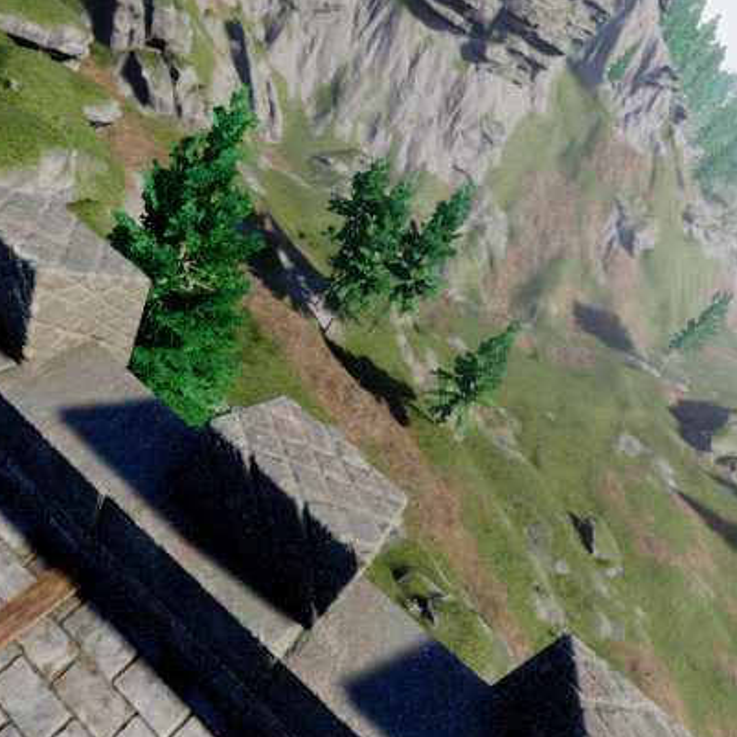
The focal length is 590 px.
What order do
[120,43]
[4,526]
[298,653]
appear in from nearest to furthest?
[298,653] < [4,526] < [120,43]

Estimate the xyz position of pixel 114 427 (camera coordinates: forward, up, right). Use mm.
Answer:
(4544, -448, -1998)

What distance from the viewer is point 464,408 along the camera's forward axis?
41993 millimetres

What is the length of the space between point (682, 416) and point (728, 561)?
19932 millimetres

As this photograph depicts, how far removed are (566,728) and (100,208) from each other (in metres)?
28.8

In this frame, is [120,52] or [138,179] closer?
[138,179]

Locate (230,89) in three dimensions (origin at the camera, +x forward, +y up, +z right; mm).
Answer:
(62021, 31154, -15404)

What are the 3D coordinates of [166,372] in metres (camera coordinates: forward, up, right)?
(16.10, -0.06, -5.67)

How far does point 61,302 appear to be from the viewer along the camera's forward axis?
4.37m

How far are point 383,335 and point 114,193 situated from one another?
93.1ft

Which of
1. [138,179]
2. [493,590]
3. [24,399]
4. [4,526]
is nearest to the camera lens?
[24,399]

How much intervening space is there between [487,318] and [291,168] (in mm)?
30213

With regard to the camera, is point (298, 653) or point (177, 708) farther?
point (177, 708)

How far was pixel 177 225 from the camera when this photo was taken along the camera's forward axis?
12.9 meters

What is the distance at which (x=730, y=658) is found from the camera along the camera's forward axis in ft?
165

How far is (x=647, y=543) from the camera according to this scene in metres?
55.8

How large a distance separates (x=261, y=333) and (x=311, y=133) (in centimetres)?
4408

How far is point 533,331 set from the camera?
7667 cm

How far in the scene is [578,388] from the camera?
71.0 m

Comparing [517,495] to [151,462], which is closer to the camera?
[151,462]

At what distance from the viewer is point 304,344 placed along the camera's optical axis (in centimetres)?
4060

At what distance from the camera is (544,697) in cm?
426

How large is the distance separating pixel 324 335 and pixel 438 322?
24145 millimetres
